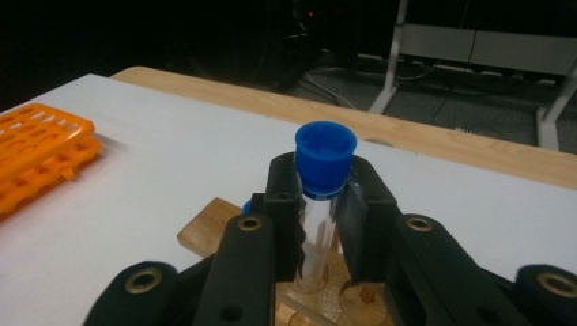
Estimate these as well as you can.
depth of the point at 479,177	30.9 cm
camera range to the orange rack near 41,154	30.0 cm
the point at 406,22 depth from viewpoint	146.9 cm
